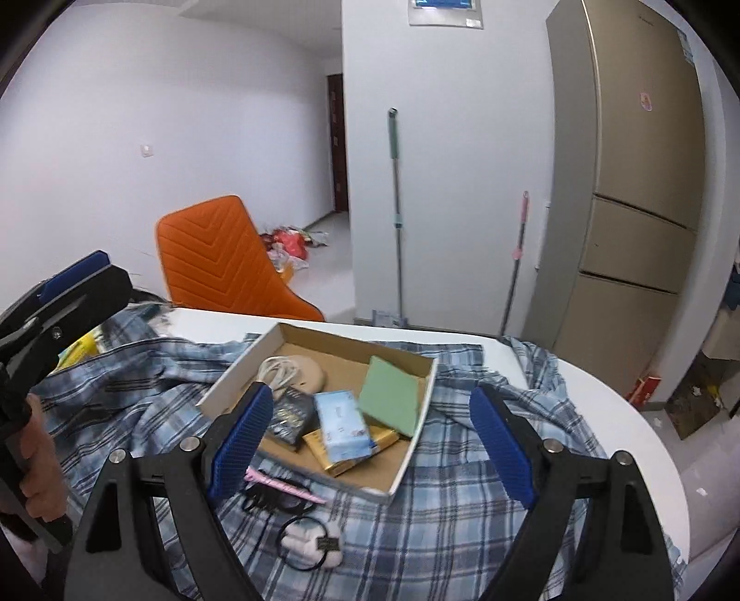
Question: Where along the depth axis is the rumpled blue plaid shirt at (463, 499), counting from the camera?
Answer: about 22.1 centimetres

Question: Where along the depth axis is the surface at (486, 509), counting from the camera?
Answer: about 20.7 centimetres

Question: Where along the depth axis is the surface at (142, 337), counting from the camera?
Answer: about 32.9 centimetres

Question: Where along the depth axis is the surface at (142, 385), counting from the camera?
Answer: about 31.8 centimetres

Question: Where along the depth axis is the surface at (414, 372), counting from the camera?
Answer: about 36.6 centimetres

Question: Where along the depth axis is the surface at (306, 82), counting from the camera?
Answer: about 264.7 centimetres

